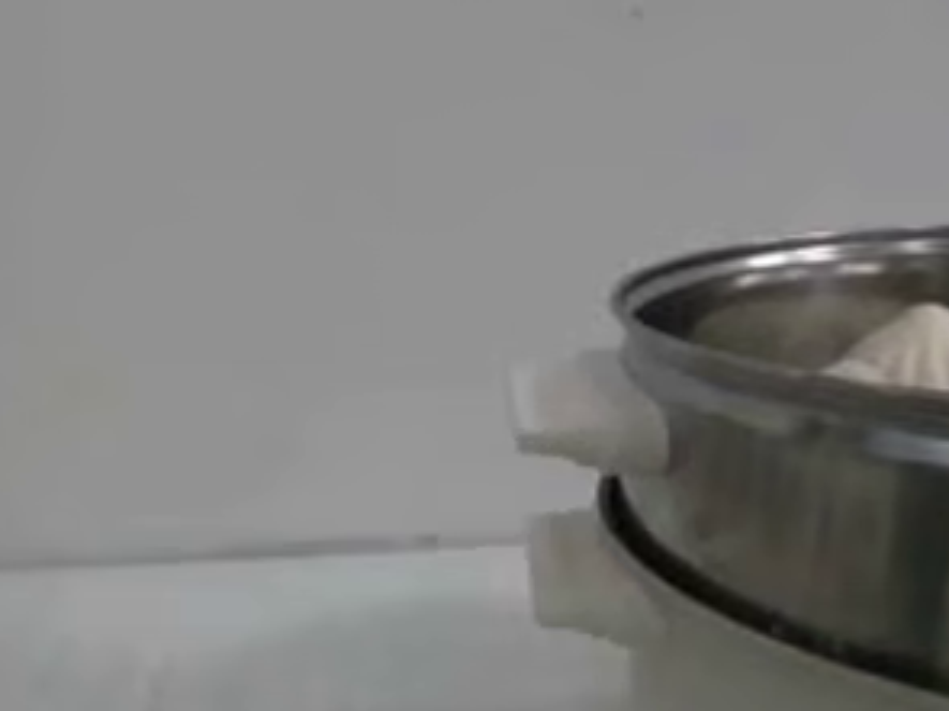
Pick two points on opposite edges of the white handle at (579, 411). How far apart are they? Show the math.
Actual size: about 4.7 cm
Edges: (513, 411), (661, 411)
Size in the image = 661 - 513 = 148 px
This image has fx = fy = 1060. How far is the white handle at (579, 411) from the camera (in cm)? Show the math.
Distance from the camera = focal length * actual size / size in the image = 1060 * 4.7 / 148 = 33.7 cm
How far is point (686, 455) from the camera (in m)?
0.30
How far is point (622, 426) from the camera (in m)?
0.32
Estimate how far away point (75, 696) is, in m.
0.57
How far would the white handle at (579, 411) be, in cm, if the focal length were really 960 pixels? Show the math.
Distance from the camera = focal length * actual size / size in the image = 960 * 4.7 / 148 = 30.5 cm
